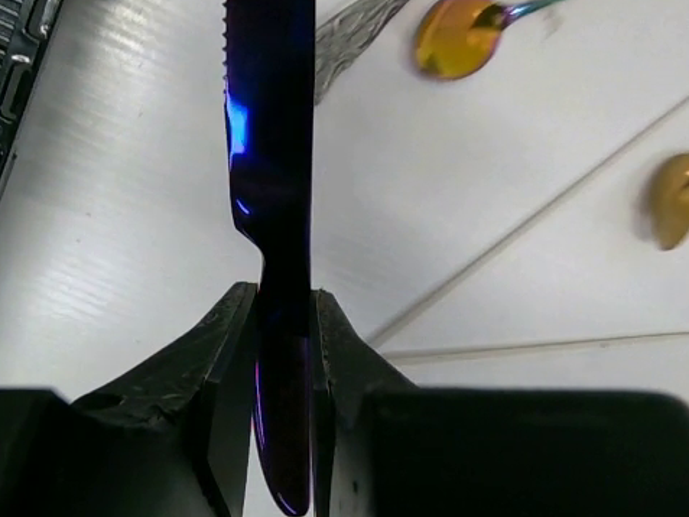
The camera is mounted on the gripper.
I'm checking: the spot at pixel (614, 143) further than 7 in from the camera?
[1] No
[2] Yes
2

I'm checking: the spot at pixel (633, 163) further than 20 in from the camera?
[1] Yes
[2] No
2

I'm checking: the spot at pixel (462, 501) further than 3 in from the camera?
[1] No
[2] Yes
1

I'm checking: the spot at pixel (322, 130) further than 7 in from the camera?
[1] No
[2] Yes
2

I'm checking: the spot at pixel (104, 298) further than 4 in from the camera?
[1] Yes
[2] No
1

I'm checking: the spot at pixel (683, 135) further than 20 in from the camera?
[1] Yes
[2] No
2

